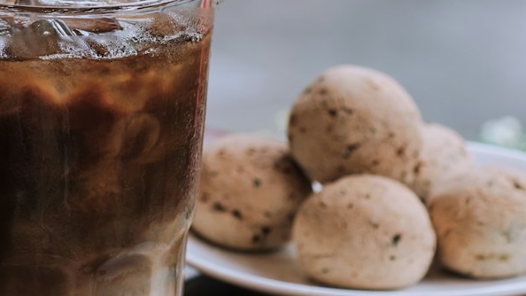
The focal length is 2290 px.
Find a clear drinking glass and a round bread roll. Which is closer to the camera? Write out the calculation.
Clear drinking glass: at (63, 190), depth ~ 60.2 cm
Round bread roll: at (364, 235), depth ~ 70.3 cm
Comparison: 60.2 < 70.3
Answer: clear drinking glass
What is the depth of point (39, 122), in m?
0.596
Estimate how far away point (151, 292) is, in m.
0.629
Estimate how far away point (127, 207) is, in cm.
61.0
